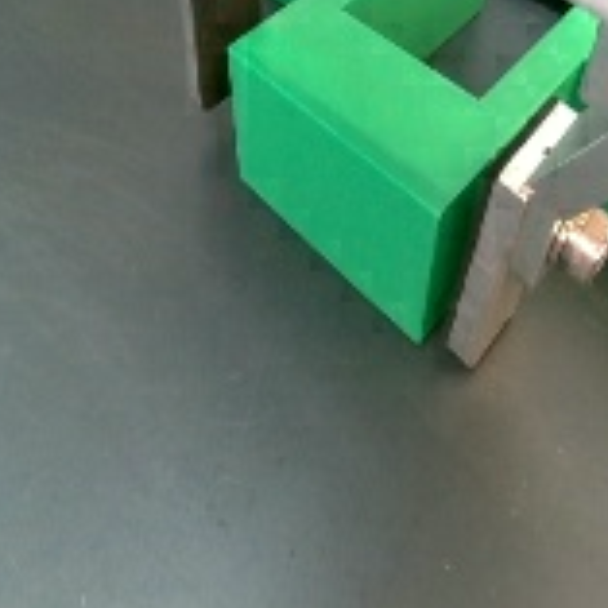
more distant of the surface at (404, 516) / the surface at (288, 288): The surface at (288, 288).
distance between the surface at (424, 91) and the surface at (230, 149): 6.0 cm.
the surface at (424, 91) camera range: 13.1 cm.
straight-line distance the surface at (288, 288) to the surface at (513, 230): 5.4 cm.
